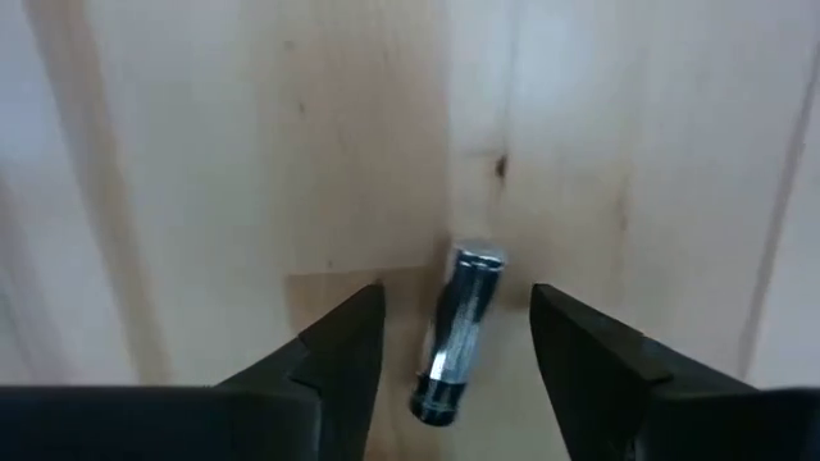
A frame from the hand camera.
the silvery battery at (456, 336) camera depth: 3.9 in
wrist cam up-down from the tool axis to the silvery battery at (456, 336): 0.1 in down
